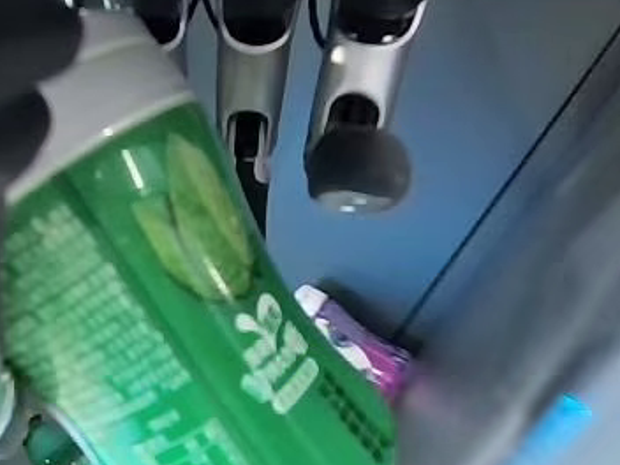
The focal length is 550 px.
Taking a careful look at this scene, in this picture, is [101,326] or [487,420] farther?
[487,420]

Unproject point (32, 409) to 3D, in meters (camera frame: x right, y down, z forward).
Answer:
(-0.049, 0.032, 0.091)

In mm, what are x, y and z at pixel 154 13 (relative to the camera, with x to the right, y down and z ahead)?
(-32, -45, 112)

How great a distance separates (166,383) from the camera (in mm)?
89

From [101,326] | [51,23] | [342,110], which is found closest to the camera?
[51,23]

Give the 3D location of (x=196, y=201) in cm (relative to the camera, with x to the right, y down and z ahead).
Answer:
(-1.8, -0.5, 8.9)

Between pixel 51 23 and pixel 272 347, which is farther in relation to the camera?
pixel 272 347

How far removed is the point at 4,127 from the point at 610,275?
0.21 metres

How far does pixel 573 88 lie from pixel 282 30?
0.822ft

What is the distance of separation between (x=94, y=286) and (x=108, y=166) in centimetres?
1.9

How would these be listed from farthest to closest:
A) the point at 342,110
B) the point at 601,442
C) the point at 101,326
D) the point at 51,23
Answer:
the point at 601,442
the point at 342,110
the point at 101,326
the point at 51,23

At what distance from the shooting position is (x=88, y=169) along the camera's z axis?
8.1 centimetres

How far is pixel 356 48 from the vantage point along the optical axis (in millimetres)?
122

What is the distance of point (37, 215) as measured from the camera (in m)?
0.08

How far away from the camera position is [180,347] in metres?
0.09

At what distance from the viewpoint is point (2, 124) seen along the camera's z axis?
0.06 meters

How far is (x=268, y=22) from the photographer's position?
128mm

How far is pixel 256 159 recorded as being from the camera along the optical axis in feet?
0.50

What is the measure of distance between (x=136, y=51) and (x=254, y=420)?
0.07 m

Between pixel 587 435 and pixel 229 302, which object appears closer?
pixel 229 302

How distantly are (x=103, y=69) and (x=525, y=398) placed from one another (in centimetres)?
17.6

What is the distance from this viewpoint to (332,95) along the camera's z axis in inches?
5.08
